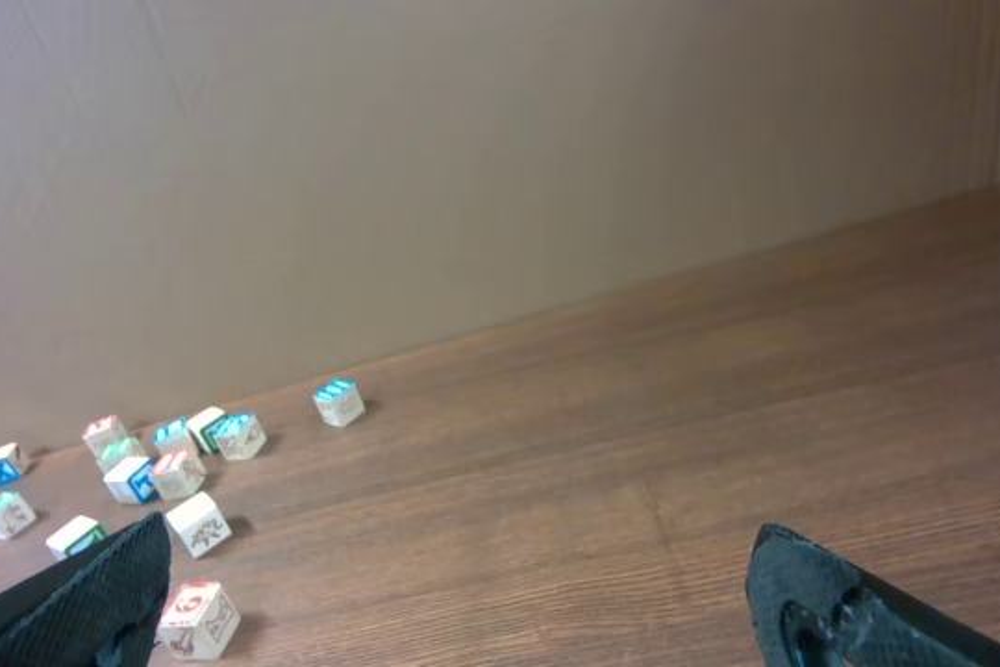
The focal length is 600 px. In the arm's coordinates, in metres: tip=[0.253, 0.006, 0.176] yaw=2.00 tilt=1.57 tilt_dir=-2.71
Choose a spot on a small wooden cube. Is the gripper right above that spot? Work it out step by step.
Small wooden cube: pixel (195, 517)
Where the gripper would land: below the picture
Offset right in the picture: about -0.248 m
Offset up in the picture: about 0.262 m
Picture right, in the arm's axes = (cos(yaw), sin(yaw)) = (cos(2.00), sin(2.00)) = (-0.416, 0.909)
Picture up, in the arm's axes = (-sin(yaw), cos(yaw)) = (-0.909, -0.416)
Move = offset right * picture right + offset up * picture up = -0.248 * (-0.416, 0.909) + 0.262 * (-0.909, -0.416) = (-0.135, -0.334) m
Goal = tip + move = (0.253, 0.006) + (-0.135, -0.334) = (0.118, -0.328) m
Length of the move = sqrt((-0.135)^2 + (-0.334)^2) = 0.360 m
Lined up (within 0.02 m)? 0.360 >= 0.02, so no
